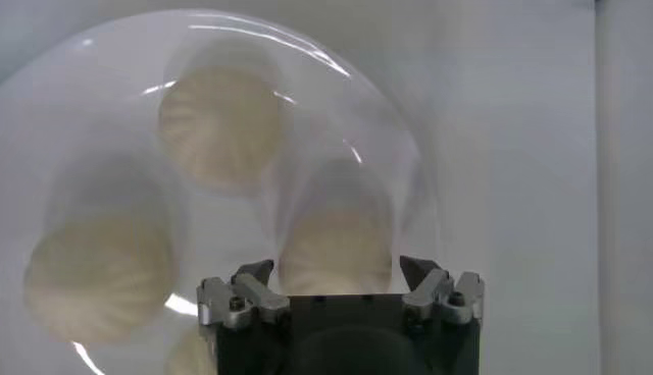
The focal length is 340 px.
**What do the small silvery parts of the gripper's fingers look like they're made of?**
Metal

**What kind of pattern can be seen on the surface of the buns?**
Pleated folds

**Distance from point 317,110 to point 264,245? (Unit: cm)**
Somewhere around 10.7 centimeters.

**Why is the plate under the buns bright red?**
The plate isn't red; it's white.

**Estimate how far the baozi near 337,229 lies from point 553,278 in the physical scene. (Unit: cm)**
I'd say 19.7 centimeters.

